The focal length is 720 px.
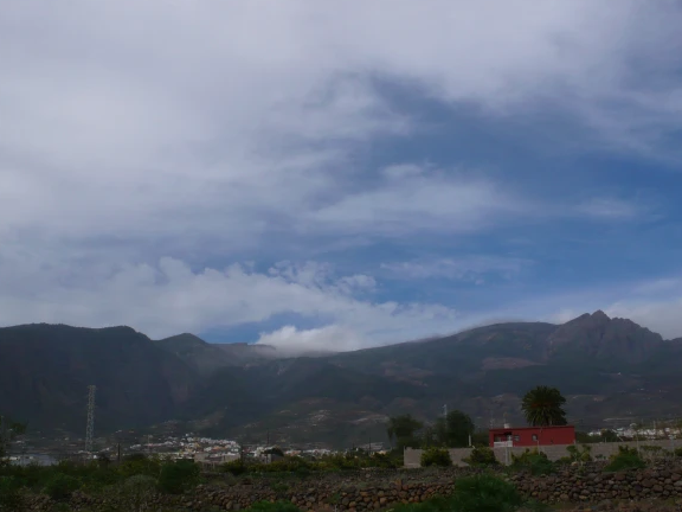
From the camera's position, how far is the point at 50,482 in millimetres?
30983

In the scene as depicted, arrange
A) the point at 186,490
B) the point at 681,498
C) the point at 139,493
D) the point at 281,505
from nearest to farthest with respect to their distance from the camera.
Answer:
the point at 139,493
the point at 281,505
the point at 681,498
the point at 186,490

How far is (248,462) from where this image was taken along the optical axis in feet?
155

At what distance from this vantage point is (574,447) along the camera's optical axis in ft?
145

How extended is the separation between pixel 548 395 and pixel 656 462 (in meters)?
32.8

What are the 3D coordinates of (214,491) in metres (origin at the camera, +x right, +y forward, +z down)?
(-4.98, 28.07, 9.28)

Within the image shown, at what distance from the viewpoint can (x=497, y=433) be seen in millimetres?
56843

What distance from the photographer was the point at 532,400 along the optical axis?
61.1 metres

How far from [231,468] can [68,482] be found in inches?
475

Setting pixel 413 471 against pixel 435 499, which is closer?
pixel 435 499

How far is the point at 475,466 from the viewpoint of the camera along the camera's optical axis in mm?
37881

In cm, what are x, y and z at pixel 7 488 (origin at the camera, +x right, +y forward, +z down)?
(-837, 1769, 585)

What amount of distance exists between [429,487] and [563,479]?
4.65 meters

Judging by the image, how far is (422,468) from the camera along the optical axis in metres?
39.3

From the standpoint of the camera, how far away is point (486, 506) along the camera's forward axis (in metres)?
13.6

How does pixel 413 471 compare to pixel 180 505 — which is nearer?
pixel 180 505

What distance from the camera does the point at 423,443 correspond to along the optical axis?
70.9 meters

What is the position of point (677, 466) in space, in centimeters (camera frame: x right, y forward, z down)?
(1179, 2550, 738)

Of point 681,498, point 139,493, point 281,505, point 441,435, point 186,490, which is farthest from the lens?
point 441,435

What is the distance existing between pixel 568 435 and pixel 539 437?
2066 millimetres

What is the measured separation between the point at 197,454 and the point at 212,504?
46260 mm

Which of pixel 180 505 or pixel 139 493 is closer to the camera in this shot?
pixel 139 493

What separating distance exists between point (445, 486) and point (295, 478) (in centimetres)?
1089
